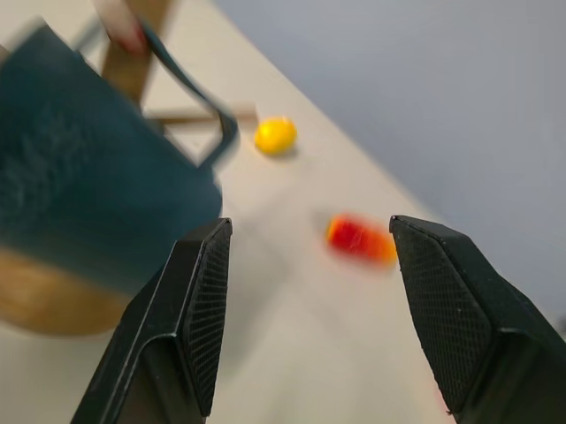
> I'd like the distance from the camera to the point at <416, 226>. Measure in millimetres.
86 millimetres
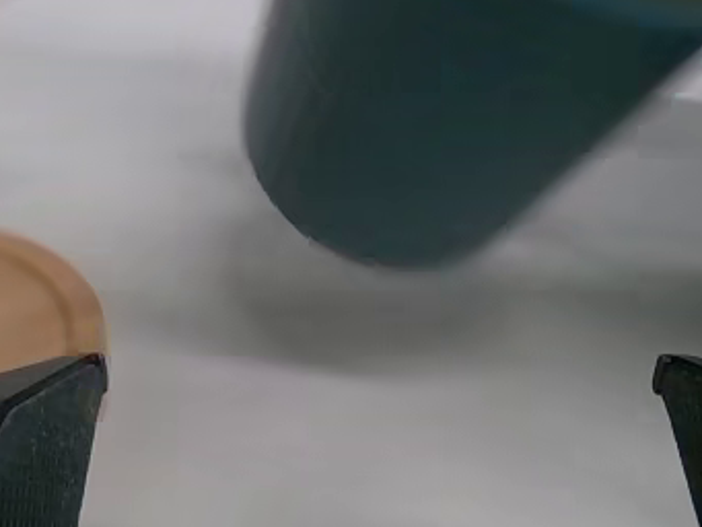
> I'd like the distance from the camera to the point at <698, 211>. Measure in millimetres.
305 millimetres
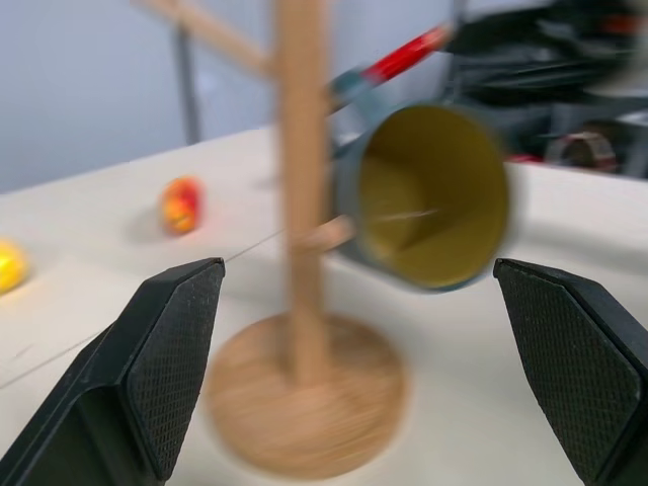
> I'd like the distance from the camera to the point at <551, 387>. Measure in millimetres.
78 millimetres
